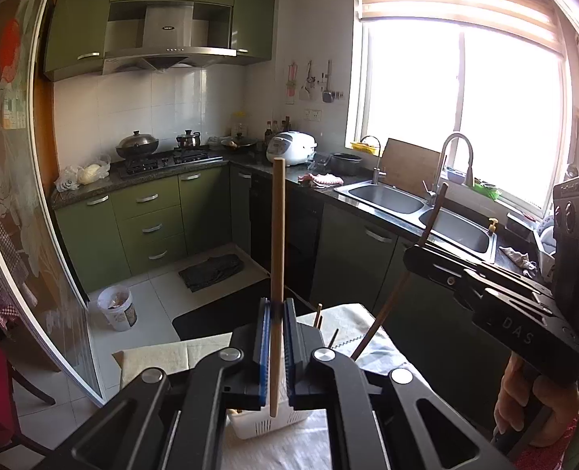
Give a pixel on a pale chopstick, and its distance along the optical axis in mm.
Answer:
[277, 239], 123 mm

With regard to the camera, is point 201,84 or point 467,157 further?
point 201,84

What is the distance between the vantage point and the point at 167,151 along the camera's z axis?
1784 millimetres

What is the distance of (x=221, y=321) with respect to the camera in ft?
4.55

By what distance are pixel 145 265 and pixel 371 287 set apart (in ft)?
4.89

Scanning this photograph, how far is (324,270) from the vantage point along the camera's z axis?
129.4 centimetres

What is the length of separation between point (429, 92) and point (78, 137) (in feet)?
7.89

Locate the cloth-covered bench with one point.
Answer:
(277,466)

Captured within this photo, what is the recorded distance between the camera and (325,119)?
163.8cm

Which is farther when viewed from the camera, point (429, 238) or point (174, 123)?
point (174, 123)

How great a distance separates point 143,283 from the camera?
5.231 ft

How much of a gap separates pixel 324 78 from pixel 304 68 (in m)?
0.22

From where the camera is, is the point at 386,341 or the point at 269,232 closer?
the point at 386,341

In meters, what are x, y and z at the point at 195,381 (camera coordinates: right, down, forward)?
(-0.027, 0.043, 0.059)

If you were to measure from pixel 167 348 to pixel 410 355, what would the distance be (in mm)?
1023

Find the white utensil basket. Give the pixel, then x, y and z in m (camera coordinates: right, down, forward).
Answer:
(265,427), at (-0.032, 0.290, 0.290)

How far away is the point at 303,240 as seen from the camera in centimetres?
135.1

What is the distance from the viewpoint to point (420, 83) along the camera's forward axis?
45.78 inches

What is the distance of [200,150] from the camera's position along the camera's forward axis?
5.817 feet

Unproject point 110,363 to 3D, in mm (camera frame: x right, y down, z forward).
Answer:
(-981, 704, 971)
